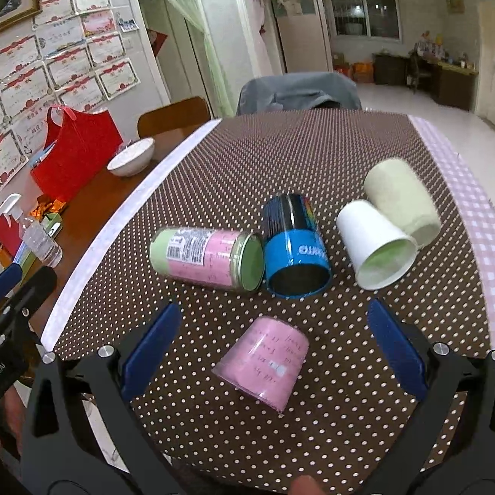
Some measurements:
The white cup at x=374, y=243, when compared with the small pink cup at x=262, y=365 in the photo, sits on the right.
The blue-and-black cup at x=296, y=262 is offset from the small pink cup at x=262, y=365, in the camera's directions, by 2.9 centimetres right, 7.4 centimetres up and 5.3 centimetres forward.
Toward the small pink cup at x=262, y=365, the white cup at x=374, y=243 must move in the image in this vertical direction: down.
